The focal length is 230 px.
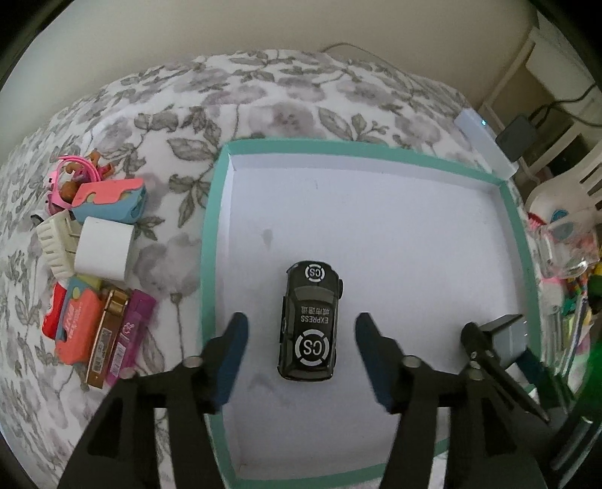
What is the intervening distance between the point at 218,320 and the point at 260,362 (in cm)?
3.7

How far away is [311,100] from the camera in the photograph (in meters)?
0.210

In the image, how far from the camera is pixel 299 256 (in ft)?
0.510

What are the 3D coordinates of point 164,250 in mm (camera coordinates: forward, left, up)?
(151, 100, 6)

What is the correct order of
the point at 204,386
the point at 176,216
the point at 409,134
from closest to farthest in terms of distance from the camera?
the point at 204,386, the point at 176,216, the point at 409,134

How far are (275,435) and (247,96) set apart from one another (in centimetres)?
30.9

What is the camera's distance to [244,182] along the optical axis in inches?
6.61

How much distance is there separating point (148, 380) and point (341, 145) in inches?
7.18

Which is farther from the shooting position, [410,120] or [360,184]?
[410,120]

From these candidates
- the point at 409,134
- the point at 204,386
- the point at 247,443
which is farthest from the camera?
the point at 409,134

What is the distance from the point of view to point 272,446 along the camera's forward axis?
11.7cm

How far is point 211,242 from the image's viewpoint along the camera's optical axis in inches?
5.09

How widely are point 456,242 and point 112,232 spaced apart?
0.908 feet

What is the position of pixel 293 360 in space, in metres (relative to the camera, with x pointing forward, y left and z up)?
(0.111, 0.003, -0.052)

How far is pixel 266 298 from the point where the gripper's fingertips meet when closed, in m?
0.028

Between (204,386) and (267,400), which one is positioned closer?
(204,386)

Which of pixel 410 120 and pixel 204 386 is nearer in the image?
pixel 204 386

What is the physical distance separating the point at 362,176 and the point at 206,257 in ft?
0.451

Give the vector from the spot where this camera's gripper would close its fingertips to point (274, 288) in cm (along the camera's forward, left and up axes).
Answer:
(1.7, 1.6, 1.5)

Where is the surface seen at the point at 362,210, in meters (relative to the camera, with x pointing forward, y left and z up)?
(0.170, -0.048, 0.037)

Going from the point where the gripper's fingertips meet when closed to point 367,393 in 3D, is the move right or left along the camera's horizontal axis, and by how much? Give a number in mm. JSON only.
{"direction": "right", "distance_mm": 45}

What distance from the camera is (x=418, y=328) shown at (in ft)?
0.486

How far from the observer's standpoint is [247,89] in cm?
20.9

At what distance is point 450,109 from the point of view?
252 millimetres

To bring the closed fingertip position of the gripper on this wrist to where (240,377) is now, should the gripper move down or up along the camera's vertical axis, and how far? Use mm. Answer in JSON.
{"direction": "down", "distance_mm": 40}

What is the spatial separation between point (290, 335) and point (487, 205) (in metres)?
0.252

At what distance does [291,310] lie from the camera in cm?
12.1
